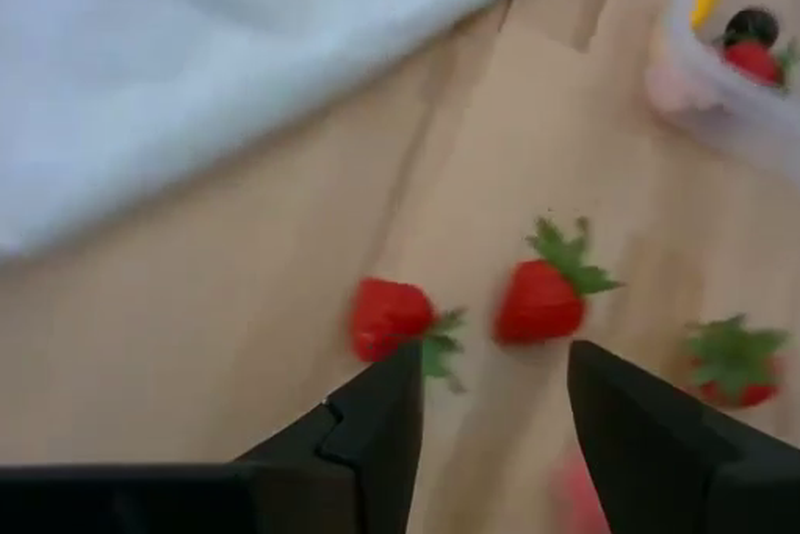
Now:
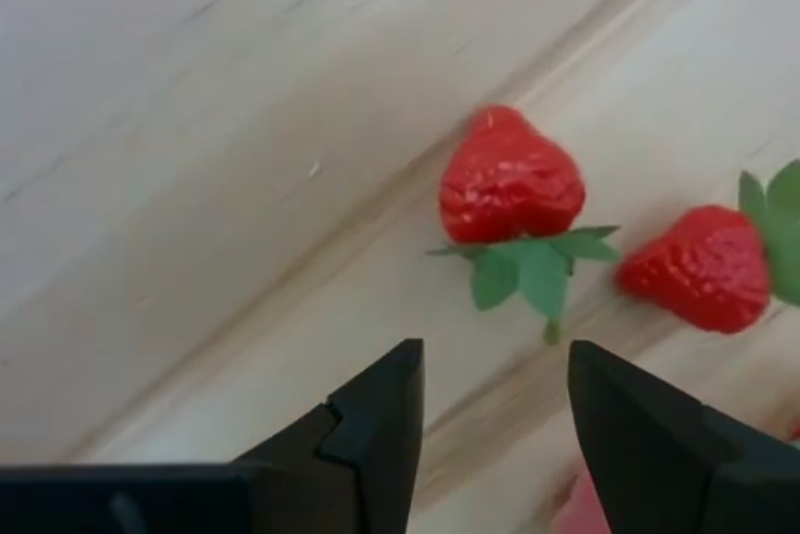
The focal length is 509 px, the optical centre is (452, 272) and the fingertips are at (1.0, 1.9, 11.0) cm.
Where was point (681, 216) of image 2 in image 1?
[510, 275]
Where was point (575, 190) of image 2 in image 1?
[425, 303]
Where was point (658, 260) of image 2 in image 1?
[512, 309]
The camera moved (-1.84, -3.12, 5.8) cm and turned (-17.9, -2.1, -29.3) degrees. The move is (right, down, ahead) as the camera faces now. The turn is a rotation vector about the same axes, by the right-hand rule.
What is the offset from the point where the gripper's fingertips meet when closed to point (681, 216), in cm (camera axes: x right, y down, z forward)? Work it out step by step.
In image 1: (510, 275)
Lens distortion: small
With the camera's turn undone = (510, 275) rotated by (17.9, 2.1, 29.3) degrees = (563, 153)
Parallax in x = 563 − 681 = -118 px
Pixels from centre = 563 − 452 = 111 px
Depth = (focal length × move right − pixels from centre × move ahead) / parallax = (509 × (-1.84) − 111 × 5.8) / (-118) = (-936.56 − 643.8) / (-118) = -1580.36 / (-118) = 13.4 cm
Right of the camera = (x − centre x) × depth / focal length = (681 − 452) × 13.4 / 509 = 6.0 cm
Down from the camera = (y − centre y) × depth / focal length = (216 − 272) × 13.4 / 509 = -1.5 cm
Offset = (right, down, depth) − fingertips = (6.0, -1.5, 13.4) − (1.0, 1.9, 11.0) = (5.0, -3.4, 2.4) cm
Would closing now pinch that exact spot? no
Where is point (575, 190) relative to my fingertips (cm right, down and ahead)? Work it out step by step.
In image 1: (425, 303)
Lens distortion: small
With the camera's turn undone = (425, 303) rotated by (17.9, 2.1, 29.3) degrees = (471, 135)
Parallax in x = 471 − 575 = -104 px
Pixels from centre = 471 − 452 = 19 px
Depth = (focal length × move right − pixels from centre × move ahead) / parallax = (509 × (-1.84) − 19 × 5.8) / (-104) = (-936.56 − 110.2) / (-104) = -1046.76 / (-104) = 10.1 cm
Right of the camera = (x − centre x) × depth / focal length = (575 − 452) × 10.1 / 509 = 2.4 cm
Down from the camera = (y − centre y) × depth / focal length = (190 − 272) × 10.1 / 509 = -1.6 cm
Offset = (right, down, depth) − fingertips = (2.4, -1.6, 10.1) − (1.0, 1.9, 11.0) = (1.4, -3.5, -0.9) cm
Would closing now pinch that exact spot? no
